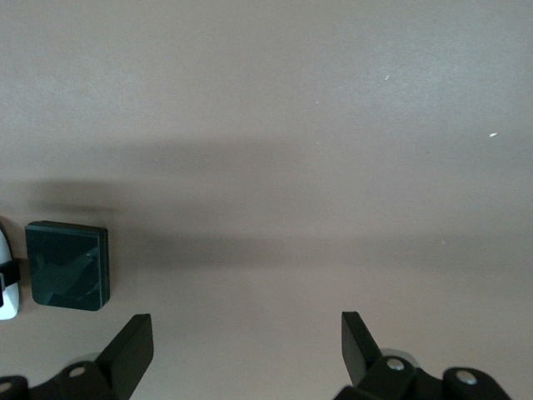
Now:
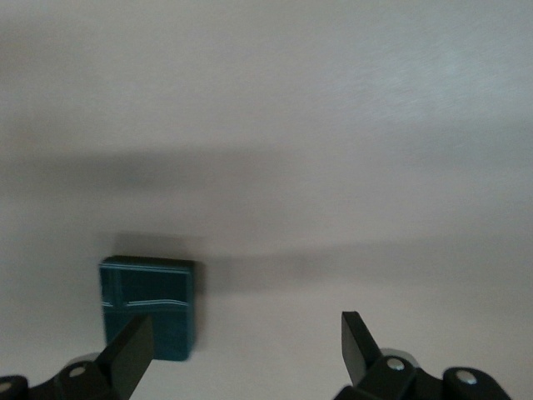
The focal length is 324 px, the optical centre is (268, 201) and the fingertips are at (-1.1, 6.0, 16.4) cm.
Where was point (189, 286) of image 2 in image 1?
[99, 248]
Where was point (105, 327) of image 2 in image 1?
[31, 283]
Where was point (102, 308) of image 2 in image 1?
[29, 265]
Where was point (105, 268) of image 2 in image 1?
[30, 230]
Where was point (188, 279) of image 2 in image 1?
[98, 242]
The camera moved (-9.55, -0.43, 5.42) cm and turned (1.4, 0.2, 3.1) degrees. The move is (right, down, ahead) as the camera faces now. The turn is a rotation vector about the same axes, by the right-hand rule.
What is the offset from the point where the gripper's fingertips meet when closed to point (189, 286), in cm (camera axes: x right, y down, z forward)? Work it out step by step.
Match in image 1: (99, 248)
Lens distortion: small
With the camera's turn undone = (99, 248) rotated by (-1.4, -0.2, -3.1) degrees = (100, 265)
Shift in x = 100 − 189 = -89 px
Pixels from centre = 100 − 268 = -168 px
Depth = (focal length × move right − pixels from centre × move ahead) ÷ shift = (324 × (-9.55) − (-168) × 5.42) ÷ (-89) = (-3094.2 − (-910.56)) ÷ (-89) = -2183.64 ÷ (-89) = 24.5 cm
Right of the camera = (x − centre x) × depth ÷ focal length = (189 − 268) × 24.5 ÷ 324 = -6.0 cm
Down from the camera = (y − centre y) × depth ÷ focal length = (286 − 201) × 24.5 ÷ 324 = 6.4 cm
From the fingertips = (right, down, depth) − fingertips = (-6.0, 6.4, 24.5) − (-1.1, 6.0, 16.4) = (-4.9, 0.4, 8.1) cm
Would closing now pinch that exact spot? no
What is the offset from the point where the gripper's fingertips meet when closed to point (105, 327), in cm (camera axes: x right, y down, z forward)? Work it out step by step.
Match in image 1: (31, 283)
Lens distortion: small
With the camera's turn undone = (31, 283) rotated by (-1.4, -0.2, -3.1) degrees = (33, 305)
Shift in x = 33 − 105 = -72 px
Pixels from centre = 33 − 268 = -235 px
Depth = (focal length × move right − pixels from centre × move ahead) ÷ shift = (324 × (-9.55) − (-235) × 5.42) ÷ (-72) = (-3094.2 − (-1273.7)) ÷ (-72) = -1820.5 ÷ (-72) = 25.3 cm
Right of the camera ≈ -12.9 cm
Down from the camera ≈ 10.0 cm
From the fingertips = (right, down, depth) − fingertips = (-12.9, 10.0, 25.3) − (-1.1, 6.0, 16.4) = (-11.8, 4.0, 8.9) cm
Would closing now pinch that exact spot? no
